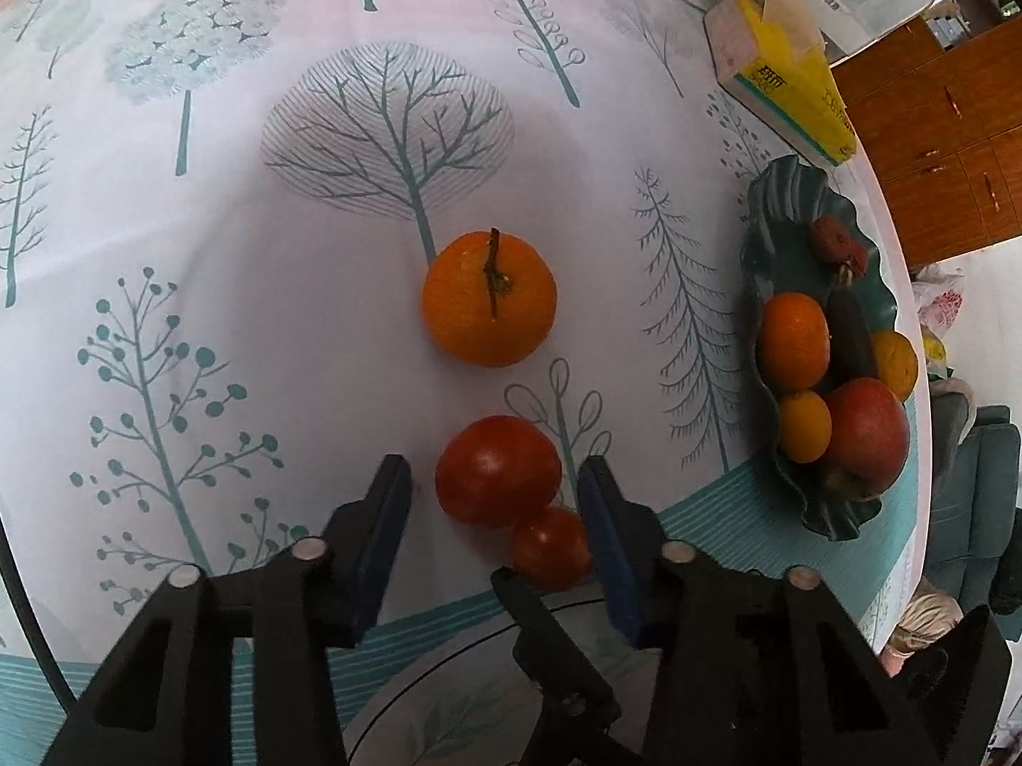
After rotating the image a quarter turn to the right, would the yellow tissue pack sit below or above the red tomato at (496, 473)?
below
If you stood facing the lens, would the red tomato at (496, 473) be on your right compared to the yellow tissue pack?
yes
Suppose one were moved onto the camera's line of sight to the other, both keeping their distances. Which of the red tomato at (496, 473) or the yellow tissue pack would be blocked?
the yellow tissue pack
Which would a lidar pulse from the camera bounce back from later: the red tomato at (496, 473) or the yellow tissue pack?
the yellow tissue pack
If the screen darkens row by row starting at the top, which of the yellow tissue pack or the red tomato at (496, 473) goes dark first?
the yellow tissue pack
